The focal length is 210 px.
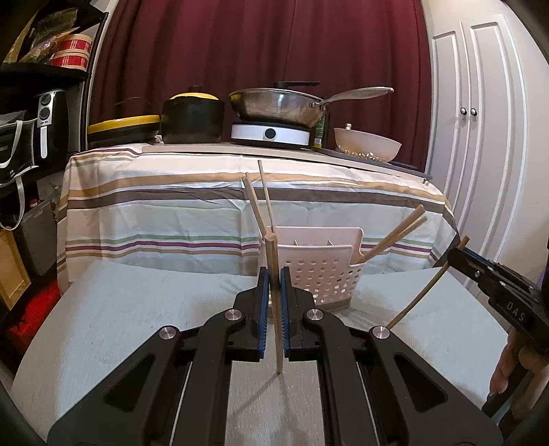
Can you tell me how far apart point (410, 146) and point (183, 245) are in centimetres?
103.5

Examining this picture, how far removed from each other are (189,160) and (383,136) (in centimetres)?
96.3

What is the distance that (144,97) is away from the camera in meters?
0.752

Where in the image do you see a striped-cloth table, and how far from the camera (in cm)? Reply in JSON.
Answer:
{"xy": [206, 206], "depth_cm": 47.3}

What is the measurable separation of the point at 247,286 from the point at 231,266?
0.146 m

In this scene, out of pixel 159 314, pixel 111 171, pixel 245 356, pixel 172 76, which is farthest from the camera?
pixel 172 76

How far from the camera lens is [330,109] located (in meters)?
0.892

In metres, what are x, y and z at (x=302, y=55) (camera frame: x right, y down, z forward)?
(0.132, -0.778, 0.757)

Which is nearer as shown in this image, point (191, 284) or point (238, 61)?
point (191, 284)

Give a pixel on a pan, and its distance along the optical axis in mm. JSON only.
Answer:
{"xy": [278, 106], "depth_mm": 508}

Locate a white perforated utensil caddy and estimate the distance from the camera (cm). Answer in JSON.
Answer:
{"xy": [319, 274], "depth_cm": 31.6}

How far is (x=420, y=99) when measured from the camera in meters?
0.723

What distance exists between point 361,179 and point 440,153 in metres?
0.789

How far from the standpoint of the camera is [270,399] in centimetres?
19.7

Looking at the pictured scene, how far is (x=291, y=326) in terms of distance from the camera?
0.240 feet

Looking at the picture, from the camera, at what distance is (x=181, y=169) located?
445mm

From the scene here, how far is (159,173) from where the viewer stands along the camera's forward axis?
0.436 m

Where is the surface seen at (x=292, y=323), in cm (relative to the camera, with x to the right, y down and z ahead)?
(0.7, 3.9, 7.5)

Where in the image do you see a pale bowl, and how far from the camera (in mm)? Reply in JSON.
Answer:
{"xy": [367, 148], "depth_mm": 543}

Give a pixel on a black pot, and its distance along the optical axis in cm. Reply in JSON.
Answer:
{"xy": [192, 118], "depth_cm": 54.9}

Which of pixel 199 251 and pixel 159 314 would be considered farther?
pixel 199 251

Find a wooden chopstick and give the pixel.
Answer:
(275, 302)

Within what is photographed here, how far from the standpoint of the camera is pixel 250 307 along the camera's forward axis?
0.085 meters
